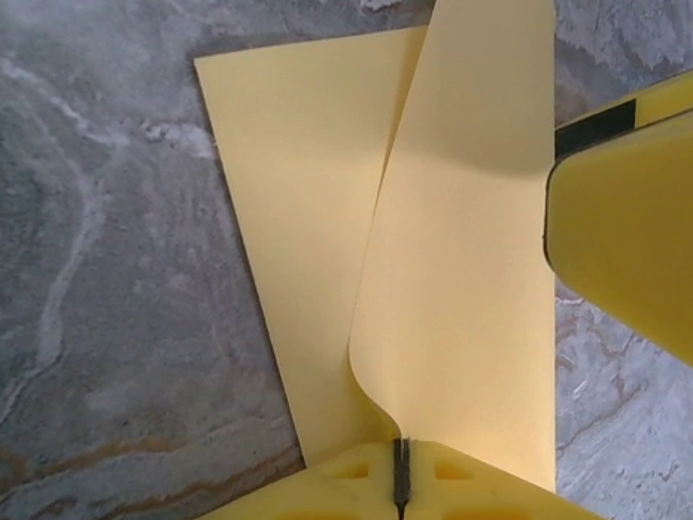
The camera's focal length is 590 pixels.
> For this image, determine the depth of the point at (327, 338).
8.7 centimetres
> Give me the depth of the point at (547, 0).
11.2 centimetres
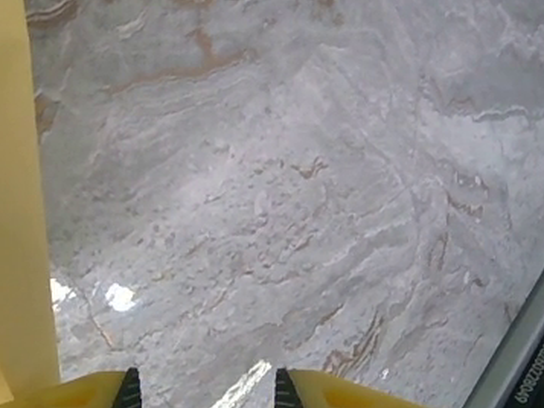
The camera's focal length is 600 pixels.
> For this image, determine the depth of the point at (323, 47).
17.4 centimetres
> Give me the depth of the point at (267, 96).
15.7 centimetres
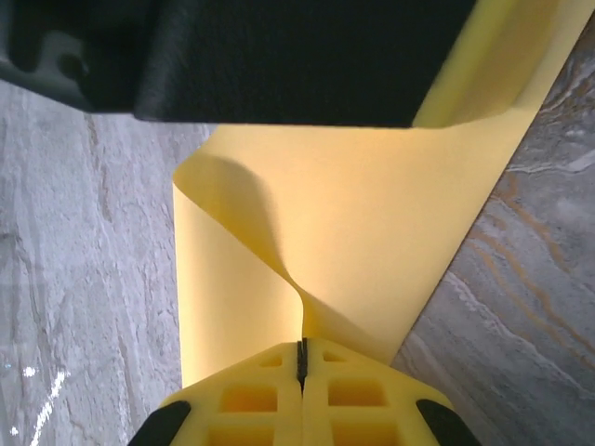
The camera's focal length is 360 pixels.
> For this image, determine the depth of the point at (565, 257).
6.8 centimetres
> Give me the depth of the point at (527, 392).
6.9 centimetres
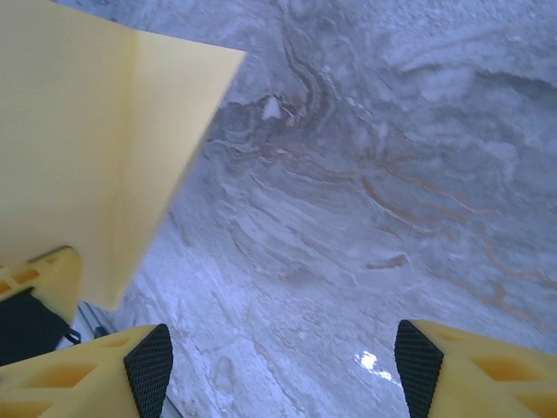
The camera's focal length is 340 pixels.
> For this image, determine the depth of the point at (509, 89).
14.1 centimetres
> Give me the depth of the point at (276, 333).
23.9 centimetres
